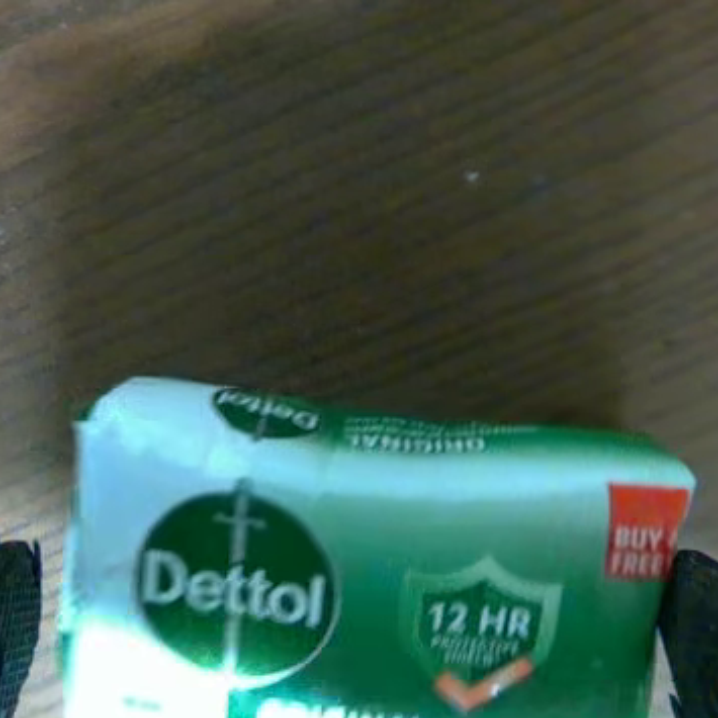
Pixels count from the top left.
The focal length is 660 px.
the 3d offset from hand to the green Dettol soap bar seen at (375, 567) in hand frame
Use cm. Reply in plain English.
I'd say 0.4 centimetres right, 1.0 centimetres up and 0.4 centimetres back.

